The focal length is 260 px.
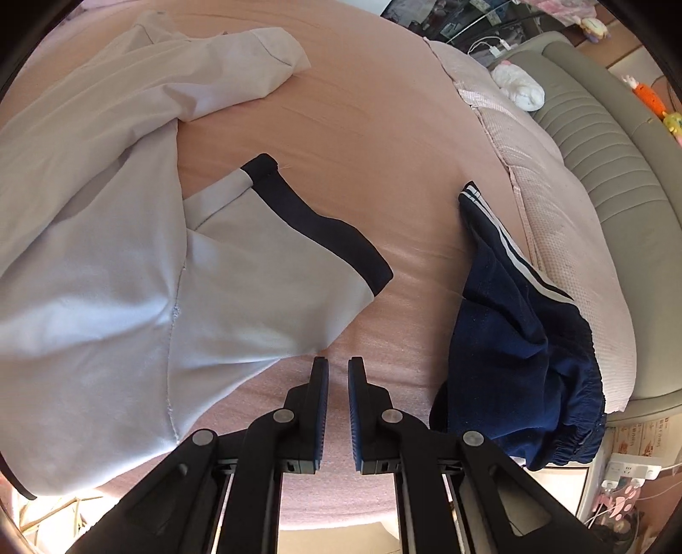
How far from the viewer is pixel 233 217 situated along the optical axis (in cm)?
12.8

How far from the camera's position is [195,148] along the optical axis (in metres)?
0.139

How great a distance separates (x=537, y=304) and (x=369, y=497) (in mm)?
233

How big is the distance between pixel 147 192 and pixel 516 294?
0.792 ft

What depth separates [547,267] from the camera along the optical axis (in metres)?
0.270

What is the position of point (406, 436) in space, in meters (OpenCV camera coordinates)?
(0.018, 0.039, 0.064)

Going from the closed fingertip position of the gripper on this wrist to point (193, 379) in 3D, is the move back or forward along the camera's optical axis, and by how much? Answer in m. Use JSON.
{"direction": "back", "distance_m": 0.031}

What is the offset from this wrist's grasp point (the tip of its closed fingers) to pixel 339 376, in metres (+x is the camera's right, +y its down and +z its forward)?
(-0.002, 0.005, 0.004)

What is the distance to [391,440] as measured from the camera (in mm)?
68

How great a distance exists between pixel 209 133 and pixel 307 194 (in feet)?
0.297

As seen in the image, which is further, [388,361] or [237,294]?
[388,361]

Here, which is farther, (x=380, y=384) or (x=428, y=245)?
(x=428, y=245)

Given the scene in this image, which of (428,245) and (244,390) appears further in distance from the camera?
(428,245)

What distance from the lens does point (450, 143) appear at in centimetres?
29.3

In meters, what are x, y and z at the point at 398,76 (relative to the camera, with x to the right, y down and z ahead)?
(0.097, -0.372, 0.321)

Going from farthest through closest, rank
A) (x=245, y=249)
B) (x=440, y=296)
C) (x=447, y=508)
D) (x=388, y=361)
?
(x=440, y=296) > (x=388, y=361) > (x=245, y=249) > (x=447, y=508)

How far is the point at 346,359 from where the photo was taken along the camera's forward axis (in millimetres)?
138

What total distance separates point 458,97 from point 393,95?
0.312 meters

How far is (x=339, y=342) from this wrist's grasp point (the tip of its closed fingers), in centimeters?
1.6

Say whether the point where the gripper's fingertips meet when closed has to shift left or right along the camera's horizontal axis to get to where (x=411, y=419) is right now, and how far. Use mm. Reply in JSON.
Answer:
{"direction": "right", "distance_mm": 20}

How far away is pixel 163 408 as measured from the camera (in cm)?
8.8

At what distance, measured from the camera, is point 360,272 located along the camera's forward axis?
0.471 ft

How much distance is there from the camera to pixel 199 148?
5.51 inches

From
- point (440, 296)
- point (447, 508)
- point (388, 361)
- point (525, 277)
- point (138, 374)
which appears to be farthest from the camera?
point (525, 277)

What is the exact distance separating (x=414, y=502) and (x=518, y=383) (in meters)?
0.126

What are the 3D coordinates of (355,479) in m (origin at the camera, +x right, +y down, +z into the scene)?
(0.008, 0.099, 0.118)

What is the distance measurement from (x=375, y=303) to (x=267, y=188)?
0.094 metres
